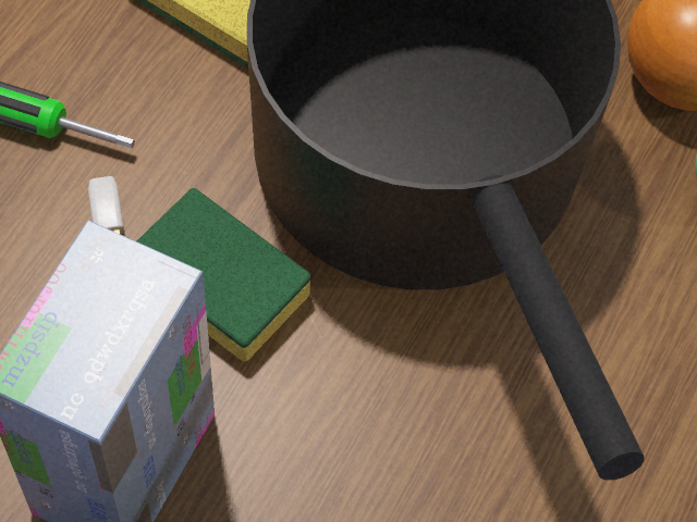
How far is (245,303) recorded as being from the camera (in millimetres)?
845

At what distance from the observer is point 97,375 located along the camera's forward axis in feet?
2.191

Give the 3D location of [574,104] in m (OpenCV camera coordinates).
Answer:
(0.134, -0.093, 0.920)

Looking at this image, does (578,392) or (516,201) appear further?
(516,201)

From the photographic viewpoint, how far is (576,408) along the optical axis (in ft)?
2.308

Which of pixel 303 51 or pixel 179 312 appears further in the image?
pixel 303 51

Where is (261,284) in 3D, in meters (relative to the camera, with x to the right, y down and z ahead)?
(-0.047, 0.013, 0.851)

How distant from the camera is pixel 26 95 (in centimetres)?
90.6

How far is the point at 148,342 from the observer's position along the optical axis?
676 millimetres

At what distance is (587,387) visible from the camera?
0.704 metres

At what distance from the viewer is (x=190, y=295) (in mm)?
692

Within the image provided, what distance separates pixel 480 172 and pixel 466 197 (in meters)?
0.131

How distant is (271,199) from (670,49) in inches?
9.66

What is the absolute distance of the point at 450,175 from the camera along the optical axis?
91.4 cm

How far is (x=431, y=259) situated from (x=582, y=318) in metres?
0.097

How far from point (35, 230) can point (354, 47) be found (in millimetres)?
226

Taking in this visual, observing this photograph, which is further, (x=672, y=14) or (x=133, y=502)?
(x=672, y=14)
